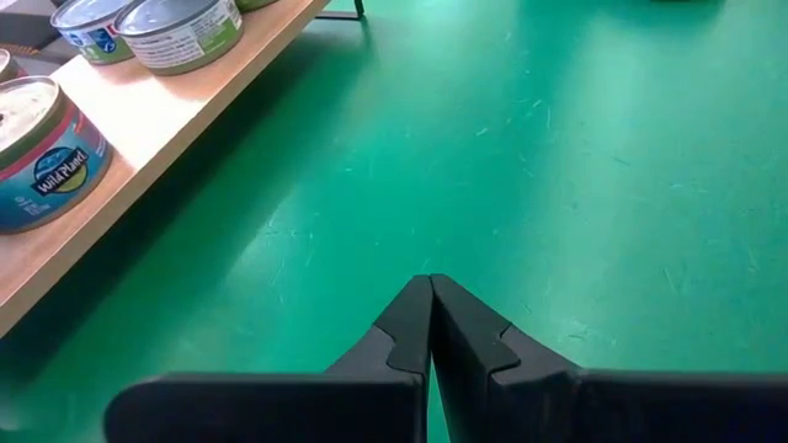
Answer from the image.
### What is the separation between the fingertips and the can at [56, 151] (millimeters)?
Something like 216 millimeters.

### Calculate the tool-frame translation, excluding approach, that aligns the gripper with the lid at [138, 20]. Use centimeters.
It's 19.2 centimeters left and 9.6 centimeters up in the gripper's frame.

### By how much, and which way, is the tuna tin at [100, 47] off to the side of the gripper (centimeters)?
Estimate: 24.5 centimeters left.

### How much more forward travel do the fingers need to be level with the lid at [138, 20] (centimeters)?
About 21.1 centimeters, forward only.

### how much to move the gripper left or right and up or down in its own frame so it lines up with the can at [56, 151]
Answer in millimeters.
You'd move 187 millimeters left and 21 millimeters up.

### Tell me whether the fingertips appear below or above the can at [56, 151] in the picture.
In the picture, the fingertips are below the can at [56, 151].

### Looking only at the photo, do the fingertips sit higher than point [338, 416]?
Yes.

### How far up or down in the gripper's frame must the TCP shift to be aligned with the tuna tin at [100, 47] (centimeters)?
It's 8.1 centimeters up in the gripper's frame.

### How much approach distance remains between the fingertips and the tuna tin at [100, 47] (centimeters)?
24.2 centimeters ahead.

